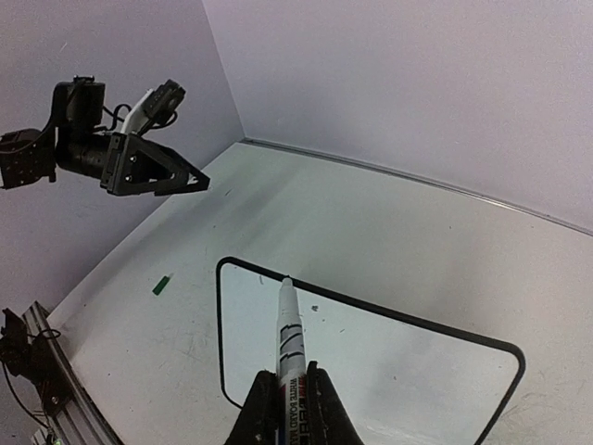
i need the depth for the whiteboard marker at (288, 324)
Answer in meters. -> 0.113
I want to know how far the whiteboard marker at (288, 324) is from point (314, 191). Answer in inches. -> 22.6
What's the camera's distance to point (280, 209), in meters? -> 0.656
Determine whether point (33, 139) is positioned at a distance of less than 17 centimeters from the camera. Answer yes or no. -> no
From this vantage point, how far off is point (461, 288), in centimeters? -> 43.5
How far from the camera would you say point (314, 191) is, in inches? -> 26.5
